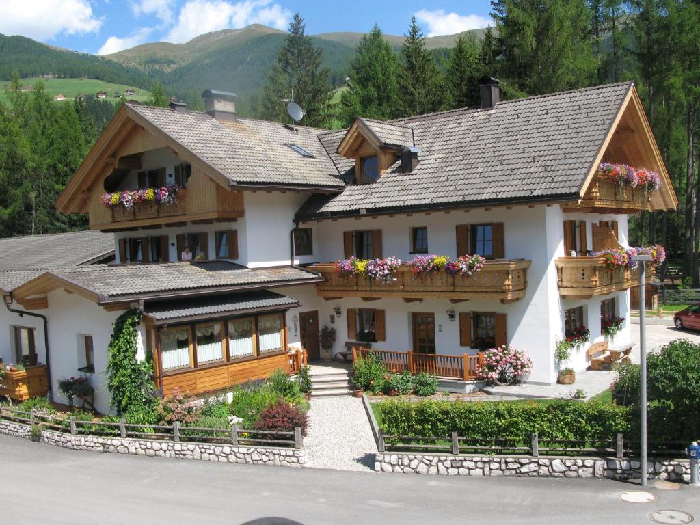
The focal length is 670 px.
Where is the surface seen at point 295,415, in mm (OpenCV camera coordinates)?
(-1345, 3797, 16641)

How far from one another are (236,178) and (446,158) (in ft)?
24.8

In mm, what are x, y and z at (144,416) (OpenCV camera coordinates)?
(-5531, 4151, 18109)

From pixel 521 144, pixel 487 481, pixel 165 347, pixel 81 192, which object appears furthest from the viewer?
pixel 81 192

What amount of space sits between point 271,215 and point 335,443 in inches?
393

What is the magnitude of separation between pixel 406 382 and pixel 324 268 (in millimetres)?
5187

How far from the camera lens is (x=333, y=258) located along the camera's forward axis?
25750 mm

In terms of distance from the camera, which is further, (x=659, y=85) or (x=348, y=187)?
(x=659, y=85)

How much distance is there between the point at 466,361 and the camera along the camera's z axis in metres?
21.2

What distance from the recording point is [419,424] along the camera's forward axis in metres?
15.6

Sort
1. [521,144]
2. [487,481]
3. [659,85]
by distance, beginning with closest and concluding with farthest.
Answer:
1. [487,481]
2. [521,144]
3. [659,85]

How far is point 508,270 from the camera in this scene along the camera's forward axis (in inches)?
786

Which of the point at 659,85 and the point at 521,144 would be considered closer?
the point at 521,144

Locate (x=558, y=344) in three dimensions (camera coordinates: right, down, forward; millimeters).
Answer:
(6495, 2549, 20984)

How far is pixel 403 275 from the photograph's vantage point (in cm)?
2217

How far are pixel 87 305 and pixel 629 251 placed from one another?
1801 cm

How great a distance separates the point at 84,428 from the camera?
1808 cm

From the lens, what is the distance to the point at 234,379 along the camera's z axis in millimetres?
20531

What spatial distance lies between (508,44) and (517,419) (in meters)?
31.2

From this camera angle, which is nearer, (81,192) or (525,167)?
(525,167)

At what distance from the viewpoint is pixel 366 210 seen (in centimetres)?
2353

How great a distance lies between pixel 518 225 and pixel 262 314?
8568mm

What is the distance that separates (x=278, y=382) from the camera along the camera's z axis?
20156mm
